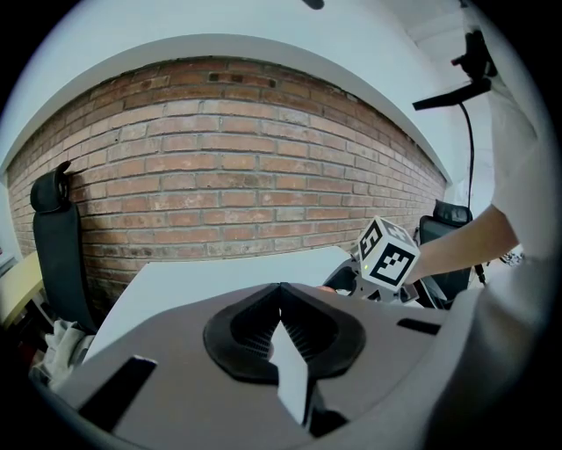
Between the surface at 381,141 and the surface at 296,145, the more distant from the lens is the surface at 381,141.
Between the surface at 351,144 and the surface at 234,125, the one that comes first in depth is the surface at 234,125.
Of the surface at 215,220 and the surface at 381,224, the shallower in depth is the surface at 381,224.
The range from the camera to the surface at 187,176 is 348 mm.
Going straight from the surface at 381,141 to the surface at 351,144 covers 254 mm.
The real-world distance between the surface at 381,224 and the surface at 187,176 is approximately 490 mm.
